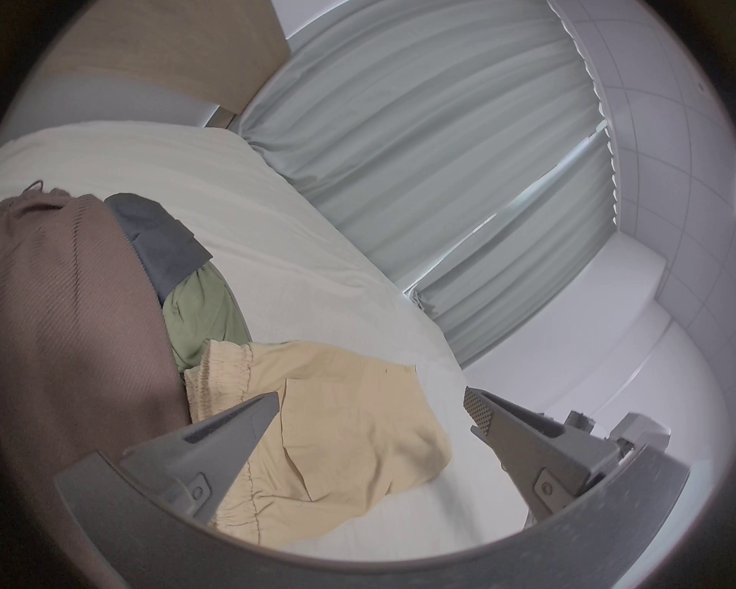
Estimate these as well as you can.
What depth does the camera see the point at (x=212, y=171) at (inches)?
14.4in
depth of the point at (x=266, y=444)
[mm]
134mm
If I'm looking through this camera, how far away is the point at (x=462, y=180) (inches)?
39.4in
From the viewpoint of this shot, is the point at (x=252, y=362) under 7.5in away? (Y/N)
Y
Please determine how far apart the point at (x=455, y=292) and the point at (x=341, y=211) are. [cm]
102.4cm
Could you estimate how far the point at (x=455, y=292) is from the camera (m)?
1.461m
